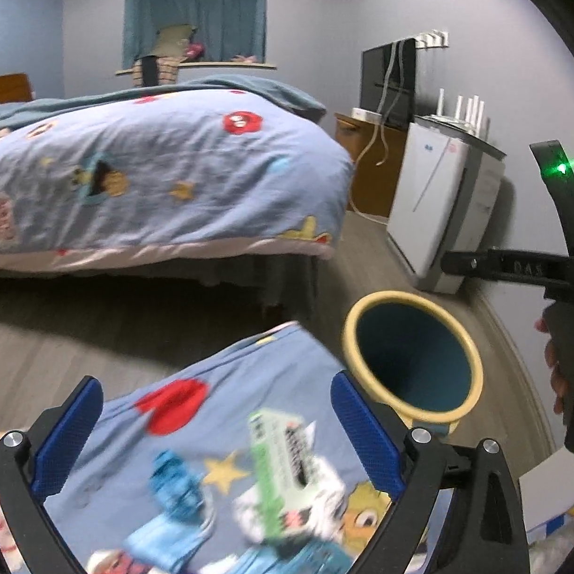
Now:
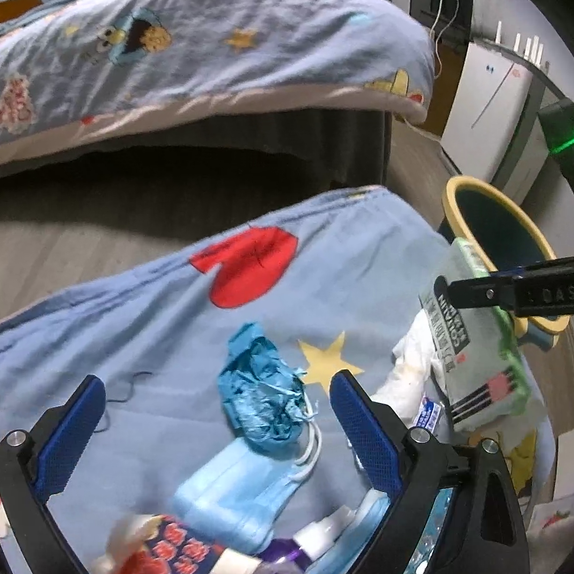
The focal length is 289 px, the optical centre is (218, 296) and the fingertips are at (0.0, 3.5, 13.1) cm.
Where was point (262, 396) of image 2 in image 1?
[171, 491]
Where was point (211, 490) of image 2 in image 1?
[145, 538]
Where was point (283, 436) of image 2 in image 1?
[183, 513]
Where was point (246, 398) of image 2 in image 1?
[162, 491]
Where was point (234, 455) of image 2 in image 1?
[159, 521]
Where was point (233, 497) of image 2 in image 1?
[157, 543]
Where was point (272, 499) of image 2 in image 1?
[184, 547]
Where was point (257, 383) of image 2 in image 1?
[168, 484]
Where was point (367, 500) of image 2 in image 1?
[245, 554]
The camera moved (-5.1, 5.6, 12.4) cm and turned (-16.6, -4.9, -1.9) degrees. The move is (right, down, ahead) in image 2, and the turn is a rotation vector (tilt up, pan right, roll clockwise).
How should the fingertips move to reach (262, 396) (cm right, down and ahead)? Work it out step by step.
Match in image 1: (171, 491)
Lens distortion: too large to triangulate
Depth: about 14.1 cm
Right of the camera: about 2.3 cm
Down from the camera: about 5.1 cm
Offset = (right, down, depth) - fingertips = (2.3, 5.1, 14.1) - (0.0, 3.5, 13.1) = (2.3, 1.6, 1.0) cm
Between the fingers? no
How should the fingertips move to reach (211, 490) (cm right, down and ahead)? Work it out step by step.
Match in image 1: (145, 538)
Lens distortion: too large to triangulate
Depth: about 12.4 cm
Right of the camera: about -0.3 cm
Down from the camera: about 9.9 cm
Offset = (right, down, depth) - fingertips = (-0.3, 9.9, 12.4) - (0.0, 3.5, 13.1) = (-0.3, 6.4, -0.7) cm
Between the fingers? no
